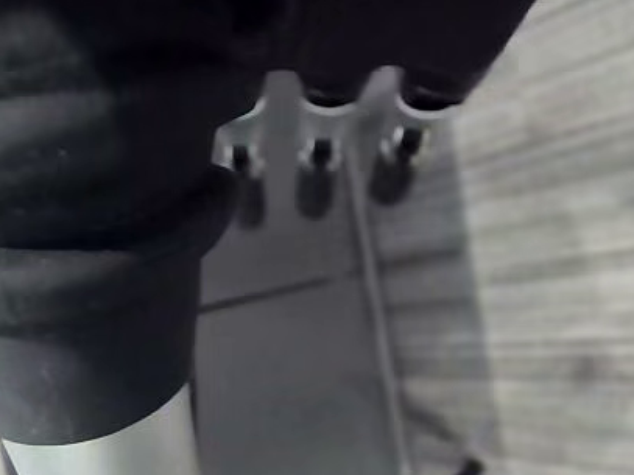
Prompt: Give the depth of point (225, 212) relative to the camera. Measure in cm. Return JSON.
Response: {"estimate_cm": 6.6}

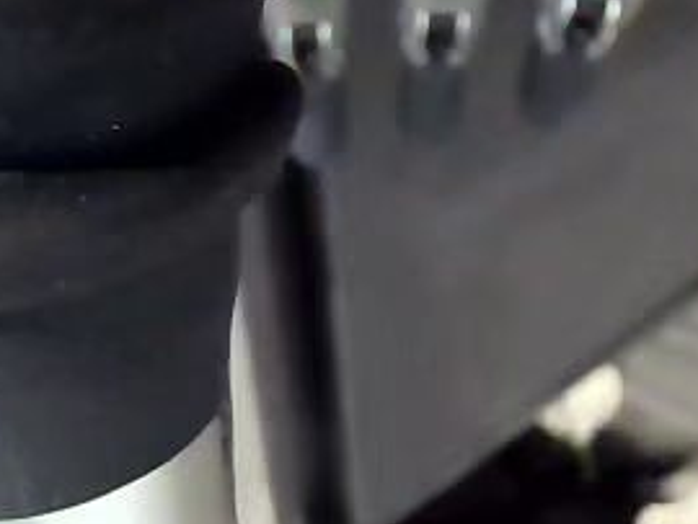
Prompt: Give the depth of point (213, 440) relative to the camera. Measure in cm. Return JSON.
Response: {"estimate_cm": 7.9}

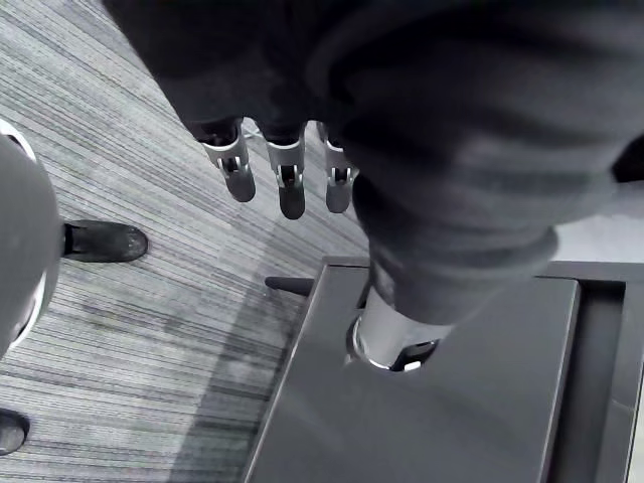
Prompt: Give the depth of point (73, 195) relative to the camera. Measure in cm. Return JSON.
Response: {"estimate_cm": 47.3}

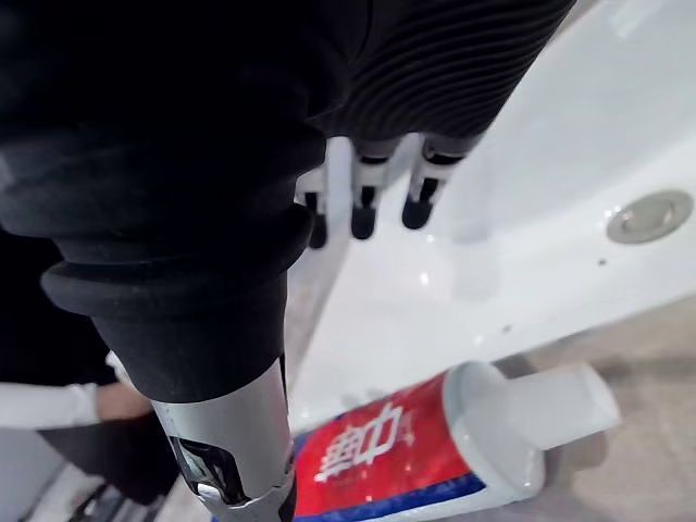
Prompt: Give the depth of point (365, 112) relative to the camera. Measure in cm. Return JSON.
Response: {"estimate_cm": 8.7}

